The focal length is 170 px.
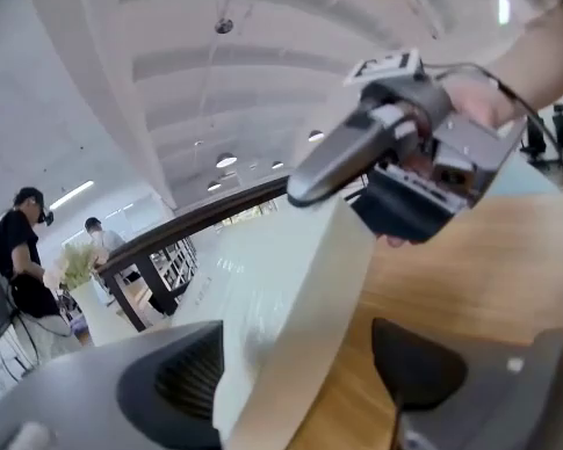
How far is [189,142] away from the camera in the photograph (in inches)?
176.55

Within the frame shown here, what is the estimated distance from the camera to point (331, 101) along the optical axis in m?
5.334

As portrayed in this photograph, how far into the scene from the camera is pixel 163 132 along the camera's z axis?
3.584m

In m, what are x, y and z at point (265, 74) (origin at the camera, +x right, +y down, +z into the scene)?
(-0.429, -3.457, 3.366)

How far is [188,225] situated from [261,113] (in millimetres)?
5403

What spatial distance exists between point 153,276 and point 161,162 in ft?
18.100

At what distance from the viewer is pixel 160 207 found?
4.366 m

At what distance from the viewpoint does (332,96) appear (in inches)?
204.36

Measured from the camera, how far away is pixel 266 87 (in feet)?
12.691

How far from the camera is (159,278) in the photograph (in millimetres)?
571

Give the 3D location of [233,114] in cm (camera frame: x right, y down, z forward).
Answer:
(-132.3, -301.6, 431.9)

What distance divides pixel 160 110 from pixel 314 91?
4.278m

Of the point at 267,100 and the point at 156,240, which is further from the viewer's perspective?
the point at 267,100

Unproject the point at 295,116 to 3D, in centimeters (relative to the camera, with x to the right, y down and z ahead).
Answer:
(44.3, -387.8, 571.3)

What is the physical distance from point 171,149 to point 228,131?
171.2cm

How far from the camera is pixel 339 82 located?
458.7 centimetres

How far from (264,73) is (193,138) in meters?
2.535

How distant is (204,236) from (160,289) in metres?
6.996

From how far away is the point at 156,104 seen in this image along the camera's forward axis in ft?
9.117
